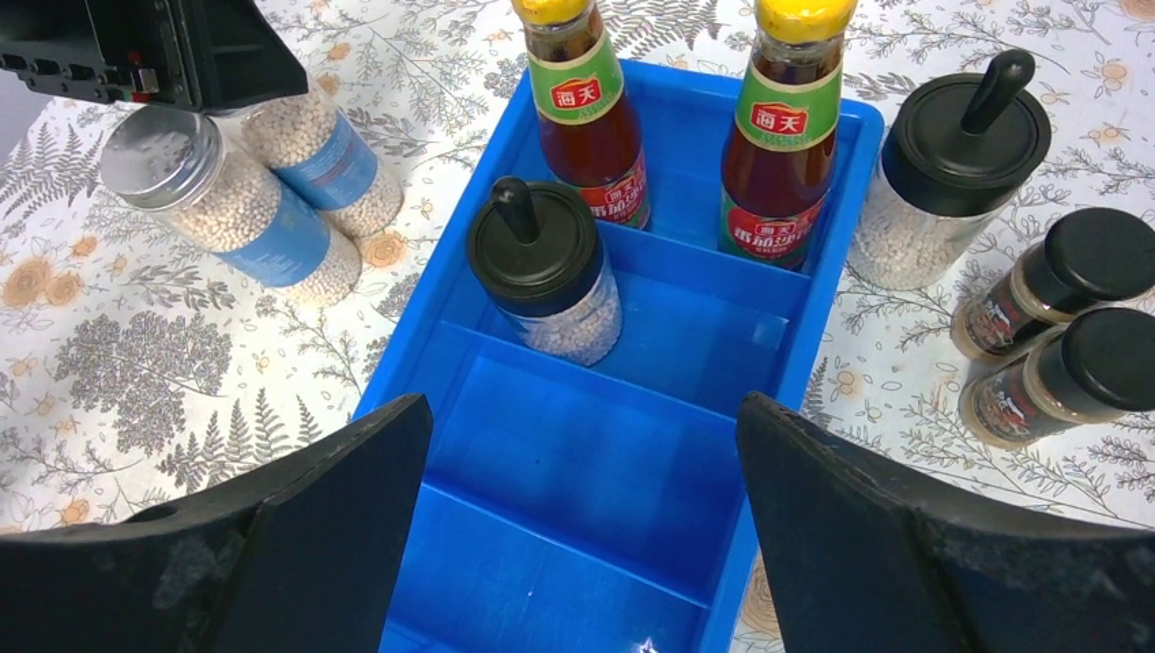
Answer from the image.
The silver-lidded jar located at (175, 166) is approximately 56 mm in width.
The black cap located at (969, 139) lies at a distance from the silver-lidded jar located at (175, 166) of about 366 mm.
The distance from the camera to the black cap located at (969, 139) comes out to 253 mm.
